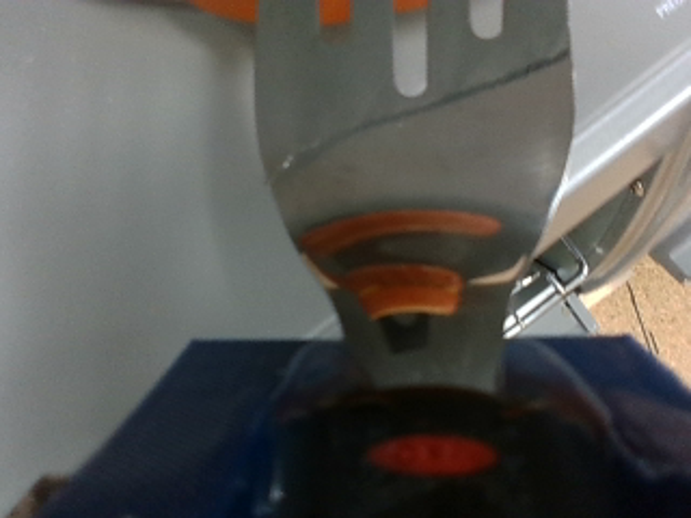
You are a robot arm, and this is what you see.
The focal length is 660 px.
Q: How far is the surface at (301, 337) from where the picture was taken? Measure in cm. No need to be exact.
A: Estimated at 15 centimeters.
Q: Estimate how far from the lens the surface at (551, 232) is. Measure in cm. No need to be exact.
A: That's 17 centimeters.
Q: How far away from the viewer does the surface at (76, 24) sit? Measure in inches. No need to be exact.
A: It's roughly 6 inches from the lens.
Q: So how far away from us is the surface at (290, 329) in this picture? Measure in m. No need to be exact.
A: Maybe 0.15 meters.
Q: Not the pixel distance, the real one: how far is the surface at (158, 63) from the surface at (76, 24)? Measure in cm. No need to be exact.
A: I get 2 centimeters.
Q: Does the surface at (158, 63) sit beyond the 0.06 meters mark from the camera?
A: yes
